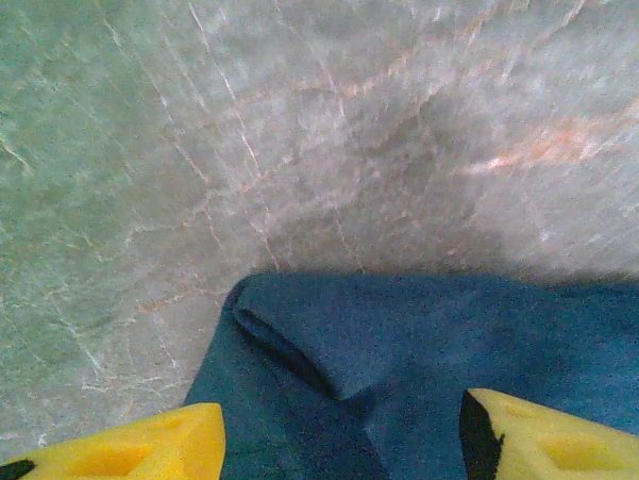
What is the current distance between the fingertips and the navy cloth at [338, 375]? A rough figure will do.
About 2 centimetres.
